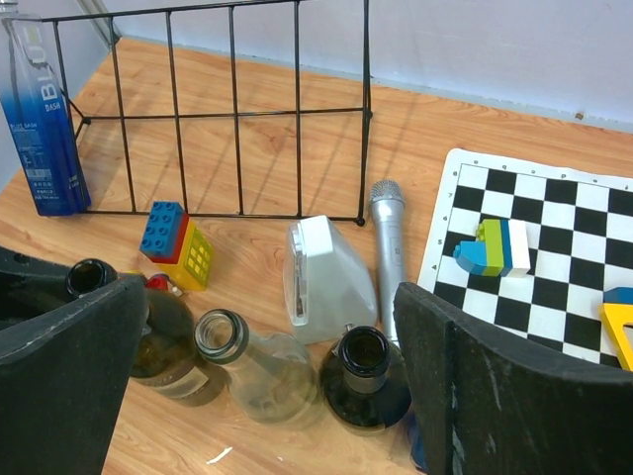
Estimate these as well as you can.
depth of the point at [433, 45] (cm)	64
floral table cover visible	0
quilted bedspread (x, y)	quilted bedspread not found
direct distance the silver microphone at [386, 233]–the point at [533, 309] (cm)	19
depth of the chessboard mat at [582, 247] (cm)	55
